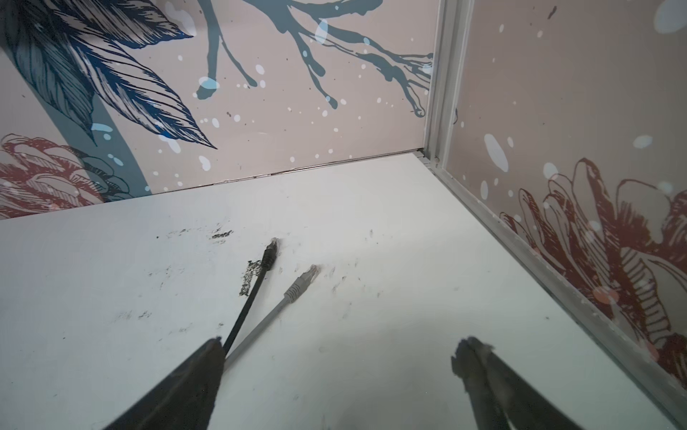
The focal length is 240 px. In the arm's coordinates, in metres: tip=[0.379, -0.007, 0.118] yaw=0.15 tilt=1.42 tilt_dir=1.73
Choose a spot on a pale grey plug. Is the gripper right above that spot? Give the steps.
Pale grey plug: pixel (303, 284)
Going straight down, the gripper lands: below the picture
Gap right in the picture ≈ -0.042 m
Gap up in the picture ≈ 0.113 m
Picture right, in the arm's axes = (cos(yaw), sin(yaw)) = (cos(0.15), sin(0.15)) = (0.989, 0.149)
Picture up, in the arm's axes = (-sin(yaw), cos(yaw)) = (-0.149, 0.989)
Move = gap right × picture right + gap up × picture up = -0.042 × (0.989, 0.149) + 0.113 × (-0.149, 0.989) = (-0.058, 0.105) m
New position = tip + move = (0.379, -0.007) + (-0.058, 0.105) = (0.321, 0.098) m
Distance to move = √((-0.058)² + 0.105²) = 0.120 m
Lined up (within 0.02 m)? 0.120 ≥ 0.02, so no
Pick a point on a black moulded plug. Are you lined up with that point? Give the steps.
Black moulded plug: pixel (270, 253)
Going straight down, the gripper lands: below the picture
Gap right in the picture ≈ -0.085 m
Gap up in the picture ≈ 0.154 m
Picture right, in the arm's axes = (cos(yaw), sin(yaw)) = (cos(0.15), sin(0.15)) = (0.989, 0.149)
Picture up, in the arm's axes = (-sin(yaw), cos(yaw)) = (-0.149, 0.989)
Move = gap right × picture right + gap up × picture up = -0.085 × (0.989, 0.149) + 0.154 × (-0.149, 0.989) = (-0.107, 0.140) m
New position = tip + move = (0.379, -0.007) + (-0.107, 0.140) = (0.272, 0.133) m
Distance to move = √((-0.107)² + 0.140²) = 0.176 m
Lined up (within 0.02 m)? 0.176 ≥ 0.02, so no
